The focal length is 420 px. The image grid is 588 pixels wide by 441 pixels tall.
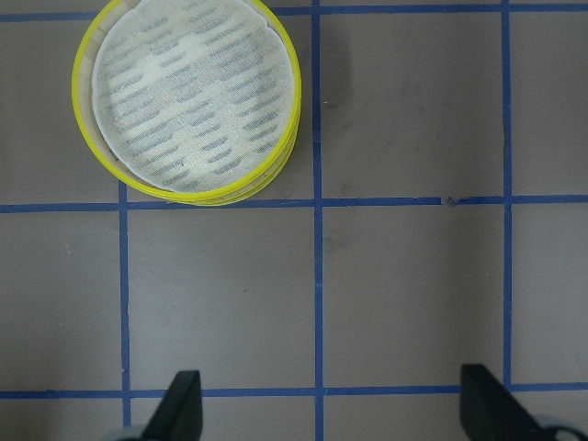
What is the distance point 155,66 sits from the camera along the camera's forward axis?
0.441 meters

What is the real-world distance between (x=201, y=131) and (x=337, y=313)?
0.274 m

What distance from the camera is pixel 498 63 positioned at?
52.5cm

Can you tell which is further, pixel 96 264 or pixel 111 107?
pixel 96 264

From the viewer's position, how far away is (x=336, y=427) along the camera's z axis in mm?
538

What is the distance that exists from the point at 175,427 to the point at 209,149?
35.7cm

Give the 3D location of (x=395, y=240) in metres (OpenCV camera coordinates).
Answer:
(0.120, 0.028, 0.533)

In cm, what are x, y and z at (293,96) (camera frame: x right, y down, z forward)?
(-0.6, -11.6, 40.9)

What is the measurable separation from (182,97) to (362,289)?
30.9 centimetres

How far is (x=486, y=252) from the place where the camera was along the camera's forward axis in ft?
1.748

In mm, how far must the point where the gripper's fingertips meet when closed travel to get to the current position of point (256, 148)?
316

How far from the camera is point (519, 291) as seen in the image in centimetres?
53.4

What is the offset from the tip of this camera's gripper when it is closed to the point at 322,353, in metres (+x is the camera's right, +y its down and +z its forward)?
(0.018, 0.111, 0.376)

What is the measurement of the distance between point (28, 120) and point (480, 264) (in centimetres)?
59.4

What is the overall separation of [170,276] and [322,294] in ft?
0.633

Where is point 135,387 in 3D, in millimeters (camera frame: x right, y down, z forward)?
(-208, 215, 537)

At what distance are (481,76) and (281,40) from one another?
0.265m

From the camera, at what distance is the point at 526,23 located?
1.718 feet

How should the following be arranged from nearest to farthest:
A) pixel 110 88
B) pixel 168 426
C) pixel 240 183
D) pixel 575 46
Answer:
pixel 168 426 → pixel 240 183 → pixel 110 88 → pixel 575 46

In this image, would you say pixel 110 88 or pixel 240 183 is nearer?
pixel 240 183

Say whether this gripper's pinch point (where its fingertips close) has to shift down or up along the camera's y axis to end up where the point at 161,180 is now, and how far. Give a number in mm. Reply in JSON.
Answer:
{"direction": "up", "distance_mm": 99}

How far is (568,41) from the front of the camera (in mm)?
524

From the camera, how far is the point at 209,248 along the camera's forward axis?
532 millimetres

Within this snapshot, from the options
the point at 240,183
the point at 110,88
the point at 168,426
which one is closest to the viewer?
the point at 168,426

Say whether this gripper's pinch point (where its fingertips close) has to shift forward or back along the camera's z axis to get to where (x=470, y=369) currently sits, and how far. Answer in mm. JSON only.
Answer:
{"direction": "back", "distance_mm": 21}

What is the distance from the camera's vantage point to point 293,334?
53.5 centimetres

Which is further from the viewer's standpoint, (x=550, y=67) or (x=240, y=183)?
(x=550, y=67)
